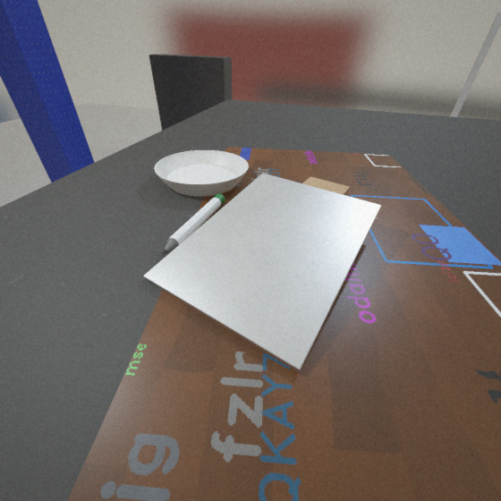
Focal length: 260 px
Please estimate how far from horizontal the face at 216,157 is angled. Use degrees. Approx. 59°.
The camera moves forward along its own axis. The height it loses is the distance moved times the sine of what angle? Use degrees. Approx. 39°.
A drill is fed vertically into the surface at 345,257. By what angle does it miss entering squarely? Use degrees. Approx. 8°.
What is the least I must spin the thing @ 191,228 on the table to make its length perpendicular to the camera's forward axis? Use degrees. Approx. 69°.
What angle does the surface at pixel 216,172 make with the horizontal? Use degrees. Approx. 0°.
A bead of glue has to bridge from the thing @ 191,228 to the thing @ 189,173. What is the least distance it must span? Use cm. Approx. 1.1cm.
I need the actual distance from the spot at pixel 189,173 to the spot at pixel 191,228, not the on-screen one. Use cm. Approx. 17.1cm.
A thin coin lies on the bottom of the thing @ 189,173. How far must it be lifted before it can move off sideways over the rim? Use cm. Approx. 2.0cm.
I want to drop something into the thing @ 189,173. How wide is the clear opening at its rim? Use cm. Approx. 13.9cm.
